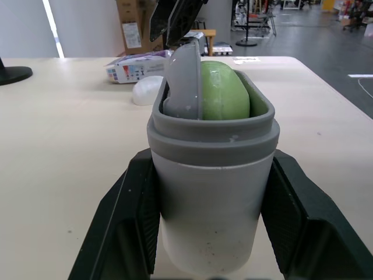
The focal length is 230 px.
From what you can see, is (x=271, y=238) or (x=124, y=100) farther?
(x=124, y=100)

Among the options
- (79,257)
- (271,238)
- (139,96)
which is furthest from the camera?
(139,96)

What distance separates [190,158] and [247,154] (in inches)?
0.61

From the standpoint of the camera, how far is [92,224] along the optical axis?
0.199ft

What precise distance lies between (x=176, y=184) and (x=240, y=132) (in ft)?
0.081

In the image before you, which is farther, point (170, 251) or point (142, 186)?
point (170, 251)

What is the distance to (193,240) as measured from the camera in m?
0.081

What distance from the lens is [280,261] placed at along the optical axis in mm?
71

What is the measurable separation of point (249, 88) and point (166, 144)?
0.122 feet

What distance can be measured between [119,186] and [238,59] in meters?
0.511

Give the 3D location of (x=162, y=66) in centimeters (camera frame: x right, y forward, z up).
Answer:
(-4.0, 36.9, 12.2)

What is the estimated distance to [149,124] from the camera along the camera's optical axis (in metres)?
0.073

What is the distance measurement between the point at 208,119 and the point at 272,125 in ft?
0.061

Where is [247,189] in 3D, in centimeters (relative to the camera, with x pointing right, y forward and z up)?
(1.8, 6.8, -1.4)

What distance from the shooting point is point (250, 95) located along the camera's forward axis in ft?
0.260

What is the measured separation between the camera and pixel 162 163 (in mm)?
69

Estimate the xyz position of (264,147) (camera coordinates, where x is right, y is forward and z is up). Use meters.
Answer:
(0.021, 0.063, -0.001)

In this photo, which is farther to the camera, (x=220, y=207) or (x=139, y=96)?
(x=139, y=96)

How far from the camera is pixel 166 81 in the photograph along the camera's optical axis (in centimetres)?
8.0

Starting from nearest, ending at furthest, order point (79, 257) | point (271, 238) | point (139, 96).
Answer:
point (79, 257), point (271, 238), point (139, 96)

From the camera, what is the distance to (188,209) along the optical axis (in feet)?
0.239

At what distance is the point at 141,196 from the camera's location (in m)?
0.064
